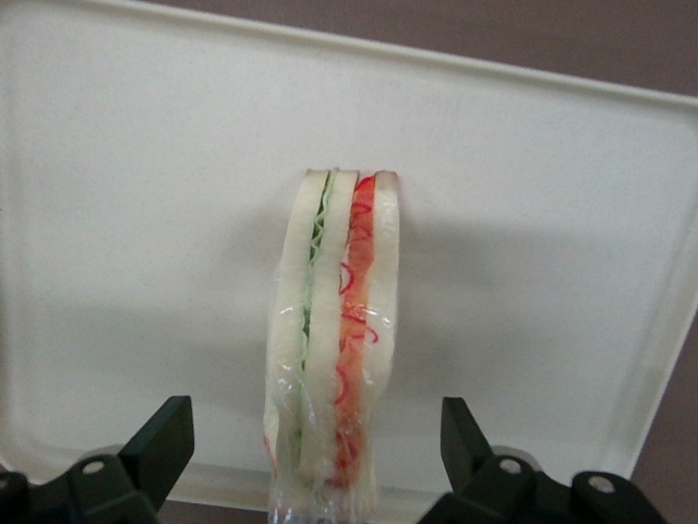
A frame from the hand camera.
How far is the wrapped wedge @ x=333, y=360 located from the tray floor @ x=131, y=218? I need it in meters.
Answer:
0.141 m.
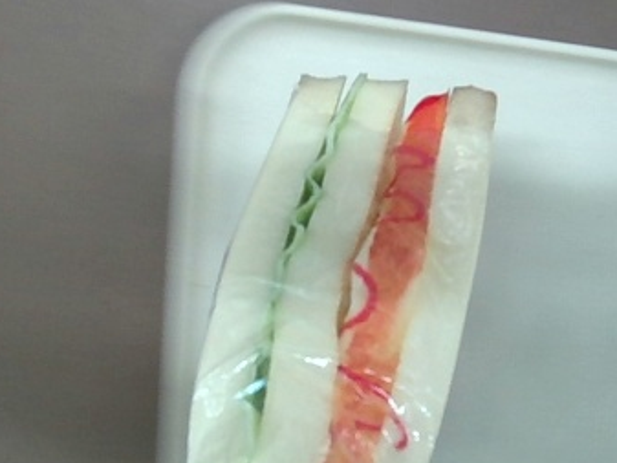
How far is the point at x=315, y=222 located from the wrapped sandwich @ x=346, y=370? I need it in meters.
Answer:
0.030 m.
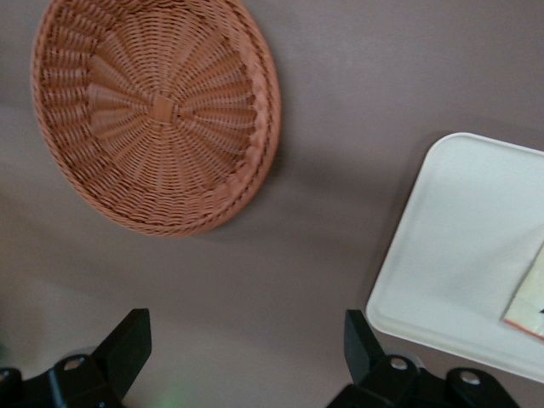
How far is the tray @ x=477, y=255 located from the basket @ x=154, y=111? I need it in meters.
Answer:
0.423 m.
